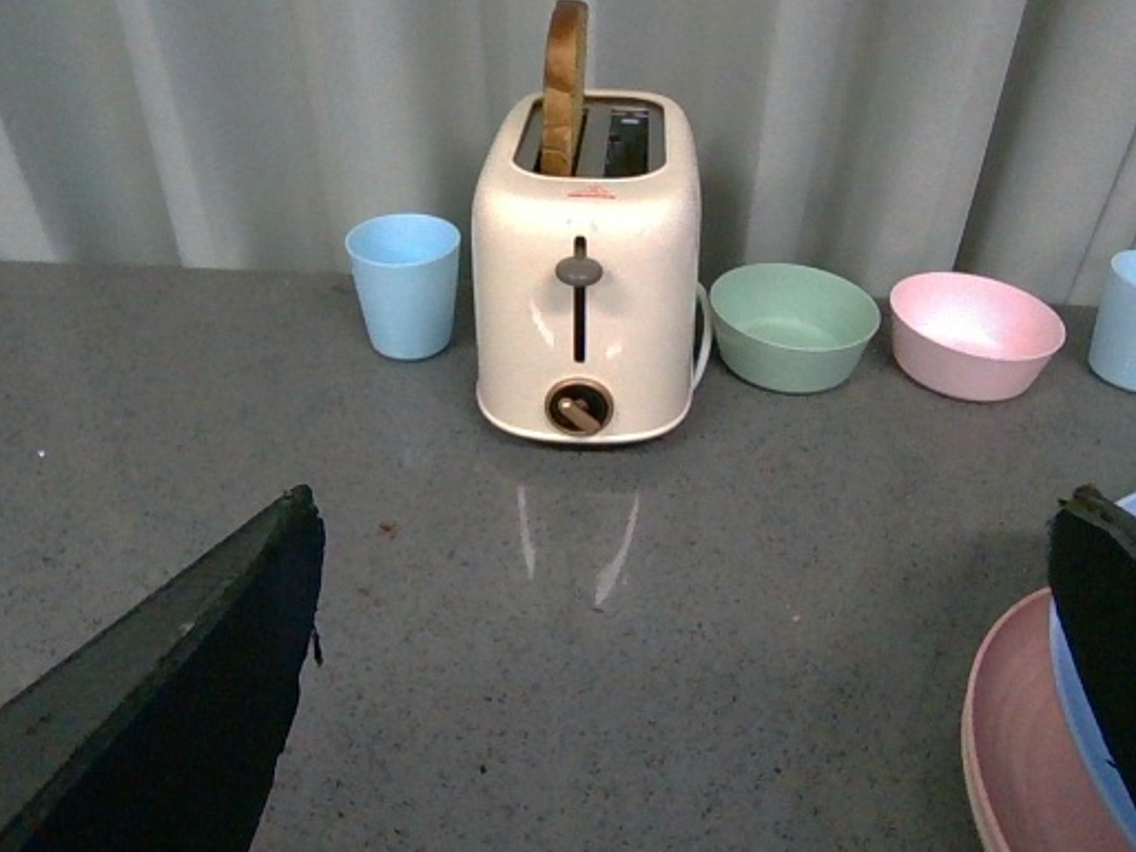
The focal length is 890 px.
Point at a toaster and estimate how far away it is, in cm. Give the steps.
Position in the image: (587, 297)
Edge pixels: (472, 272), (696, 264)
Apparent size = √((696 − 472)² + (272 − 264)²) = 224 px
Physical size ≈ 12.4 cm
Depth = focal length × physical size ÷ apparent size = 890 × 12.4 ÷ 224 = 49.3 cm
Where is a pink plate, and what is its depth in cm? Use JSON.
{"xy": [1035, 802], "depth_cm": 35.2}
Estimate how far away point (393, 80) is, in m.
0.633
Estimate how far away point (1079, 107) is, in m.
0.623
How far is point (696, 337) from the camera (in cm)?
63.6
